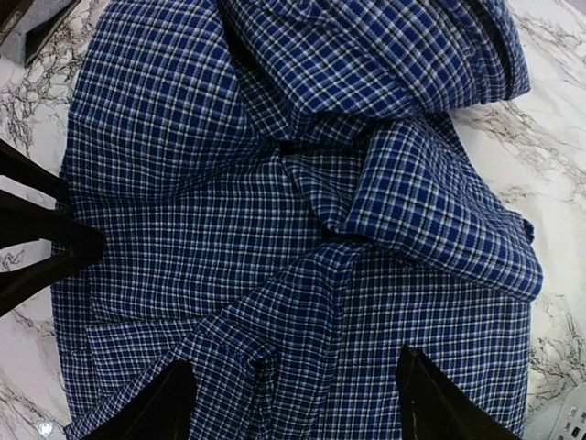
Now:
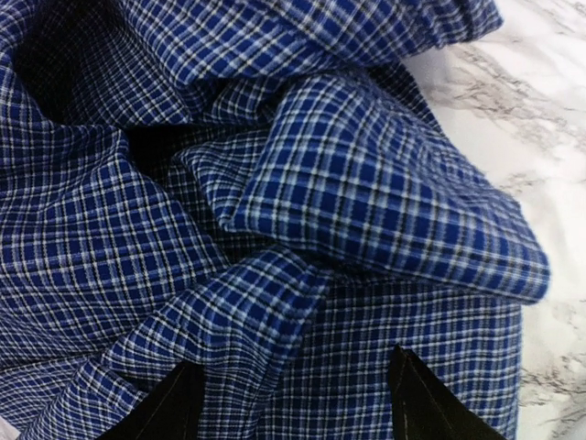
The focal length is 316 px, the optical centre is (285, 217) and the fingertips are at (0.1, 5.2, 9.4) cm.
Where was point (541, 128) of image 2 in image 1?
[538, 155]
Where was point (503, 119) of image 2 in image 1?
[509, 142]
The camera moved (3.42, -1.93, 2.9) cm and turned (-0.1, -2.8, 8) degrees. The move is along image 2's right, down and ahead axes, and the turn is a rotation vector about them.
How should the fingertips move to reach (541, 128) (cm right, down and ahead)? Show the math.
Match in image 1: (538, 155)
Lens distortion: too large to triangulate
Depth by eye ≈ 13.1 cm
Right of the camera ≈ 14.3 cm
Down from the camera ≈ -4.9 cm
From the fingertips = (right, down, depth) - fingertips = (14.3, -4.9, 13.1) - (0.1, 5.2, 9.4) = (14.2, -10.1, 3.7) cm
If I closed now, would that point be between the fingertips? no
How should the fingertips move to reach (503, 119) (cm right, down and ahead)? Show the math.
Match in image 1: (509, 142)
Lens distortion: too large to triangulate
Depth by eye ≈ 13.6 cm
Right of the camera ≈ 11.7 cm
Down from the camera ≈ -5.2 cm
From the fingertips = (right, down, depth) - fingertips = (11.7, -5.2, 13.6) - (0.1, 5.2, 9.4) = (11.6, -10.4, 4.2) cm
If I closed now, would that point be between the fingertips? no
